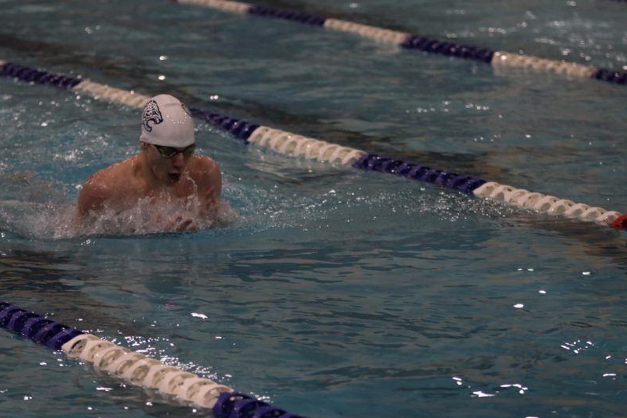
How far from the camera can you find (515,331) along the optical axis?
763 centimetres

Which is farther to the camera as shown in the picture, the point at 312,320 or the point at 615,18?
the point at 615,18

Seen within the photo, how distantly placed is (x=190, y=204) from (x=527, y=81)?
16.9 feet

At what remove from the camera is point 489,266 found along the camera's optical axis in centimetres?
887

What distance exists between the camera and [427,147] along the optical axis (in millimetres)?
12248

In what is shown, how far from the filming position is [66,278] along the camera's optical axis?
8.62 m

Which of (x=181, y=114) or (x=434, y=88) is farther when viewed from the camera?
(x=434, y=88)

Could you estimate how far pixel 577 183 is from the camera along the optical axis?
10974 millimetres

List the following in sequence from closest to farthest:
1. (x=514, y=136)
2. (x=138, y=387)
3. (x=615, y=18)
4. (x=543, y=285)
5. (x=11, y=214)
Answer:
1. (x=138, y=387)
2. (x=543, y=285)
3. (x=11, y=214)
4. (x=514, y=136)
5. (x=615, y=18)

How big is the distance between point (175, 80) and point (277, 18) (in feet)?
10.9

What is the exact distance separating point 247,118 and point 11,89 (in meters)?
1.66

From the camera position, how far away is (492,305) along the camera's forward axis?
8.09 m

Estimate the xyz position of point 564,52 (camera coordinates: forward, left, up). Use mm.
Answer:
(15871, -1481, 925)

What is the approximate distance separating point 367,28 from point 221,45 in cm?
107

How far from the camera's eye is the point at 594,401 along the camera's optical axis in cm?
668

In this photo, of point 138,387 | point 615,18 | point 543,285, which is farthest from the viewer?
point 615,18

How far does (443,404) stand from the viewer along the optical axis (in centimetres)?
663

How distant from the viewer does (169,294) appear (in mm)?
8322

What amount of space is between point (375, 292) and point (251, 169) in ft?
11.3

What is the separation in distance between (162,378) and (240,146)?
5710mm

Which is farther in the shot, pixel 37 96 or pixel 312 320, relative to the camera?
pixel 37 96

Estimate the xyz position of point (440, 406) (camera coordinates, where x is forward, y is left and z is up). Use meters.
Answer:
(6.61, -0.31, -0.49)

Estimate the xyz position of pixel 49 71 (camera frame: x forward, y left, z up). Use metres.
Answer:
(15.14, 1.49, 0.77)
